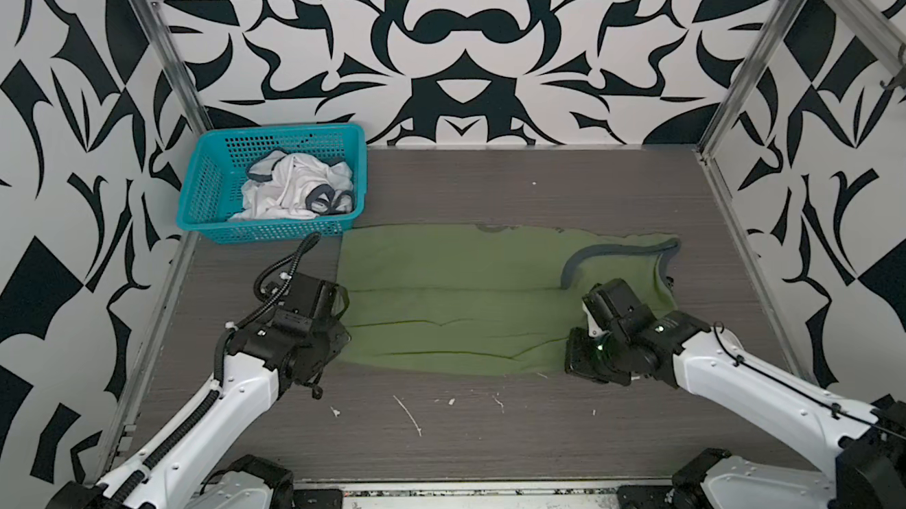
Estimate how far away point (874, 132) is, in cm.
80.8
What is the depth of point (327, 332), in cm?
77.2
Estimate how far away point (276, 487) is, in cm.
65.3
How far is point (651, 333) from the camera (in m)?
0.621
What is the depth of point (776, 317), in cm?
100.8
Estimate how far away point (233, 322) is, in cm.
62.9
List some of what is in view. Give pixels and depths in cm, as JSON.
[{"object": "white grey tank top", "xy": [279, 184], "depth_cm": 103.5}, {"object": "green tank top", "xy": [440, 299], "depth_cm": 96.2}, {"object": "teal plastic basket", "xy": [257, 185], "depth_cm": 107.7}]
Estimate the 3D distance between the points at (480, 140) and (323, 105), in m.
0.380
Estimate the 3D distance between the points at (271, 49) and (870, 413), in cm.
108.3
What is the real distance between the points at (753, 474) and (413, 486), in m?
0.455
